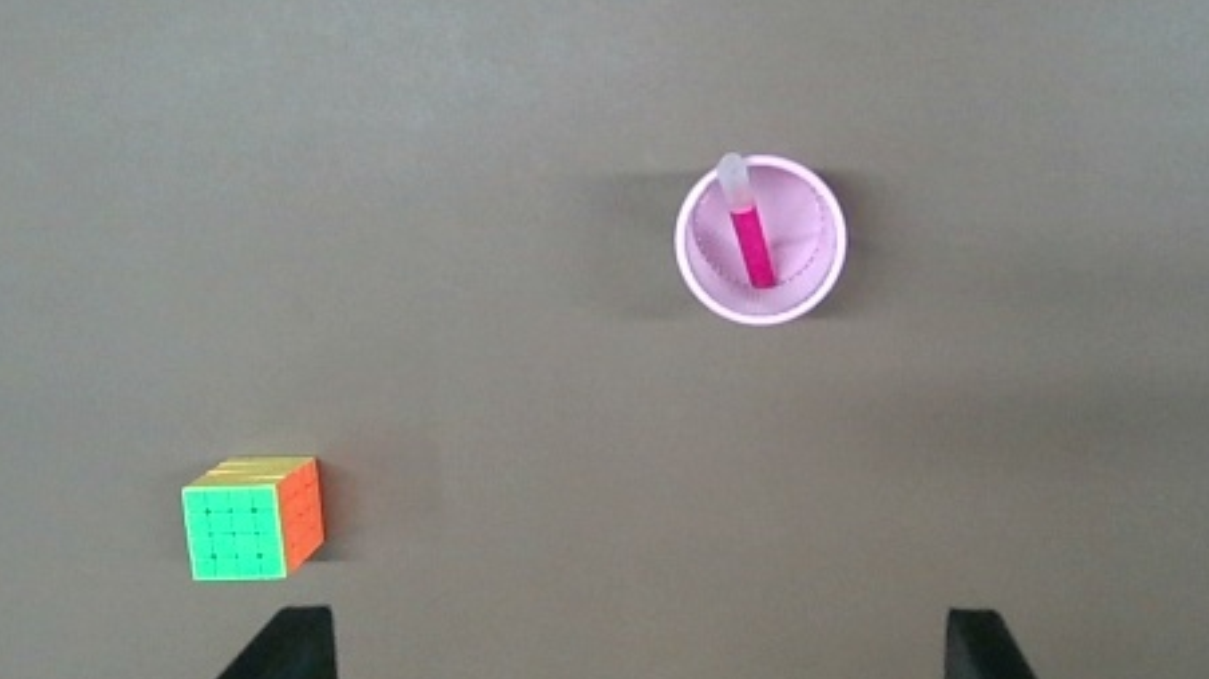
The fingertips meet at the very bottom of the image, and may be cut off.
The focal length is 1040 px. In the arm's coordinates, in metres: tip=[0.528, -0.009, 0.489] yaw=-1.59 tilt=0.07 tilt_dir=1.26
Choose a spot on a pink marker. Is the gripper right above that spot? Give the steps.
Pink marker: pixel (736, 177)
Going straight down, the gripper lands at: (741, 326)
Error right in the image ~ 0.003 m
Error up in the image ~ 0.090 m
Image right, in the arm's axes = (cos(yaw), sin(yaw)) = (cos(-1.59), sin(-1.59)) = (-0.019, -1.000)
Image up, in the arm's axes = (-sin(yaw), cos(yaw)) = (1.000, -0.019)
Move = error right * image right + error up * image up = 0.003 * (-0.019, -1.000) + 0.090 * (1.000, -0.019) = (0.090, -0.005) m
New position = tip + move = (0.528, -0.009) + (0.090, -0.005) = (0.618, -0.014) m
Distance to move = sqrt(0.090**2 + (-0.005)**2) = 0.090 m
Lined up (within 0.02 m)? 0.090 >= 0.02, so no
